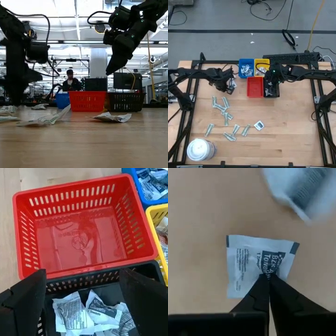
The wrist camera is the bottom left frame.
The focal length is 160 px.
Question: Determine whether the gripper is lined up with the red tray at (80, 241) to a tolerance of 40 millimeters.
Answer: Yes

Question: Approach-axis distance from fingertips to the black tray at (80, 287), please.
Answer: About 88 millimeters, forward only.

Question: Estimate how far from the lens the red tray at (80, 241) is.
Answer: 238 millimeters, roughly.

